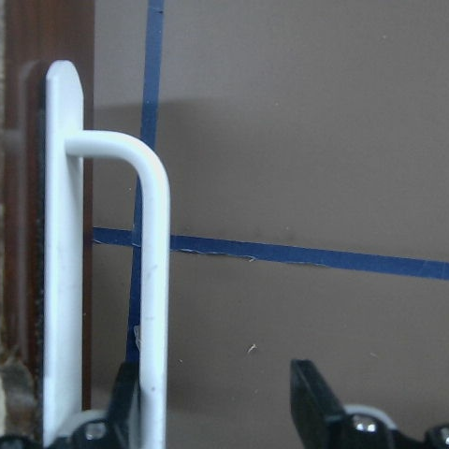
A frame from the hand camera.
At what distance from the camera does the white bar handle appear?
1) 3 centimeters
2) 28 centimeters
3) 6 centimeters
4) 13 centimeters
4
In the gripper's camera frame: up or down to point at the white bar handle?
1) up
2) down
1
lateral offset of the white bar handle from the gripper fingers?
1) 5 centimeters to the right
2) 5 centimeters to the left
2
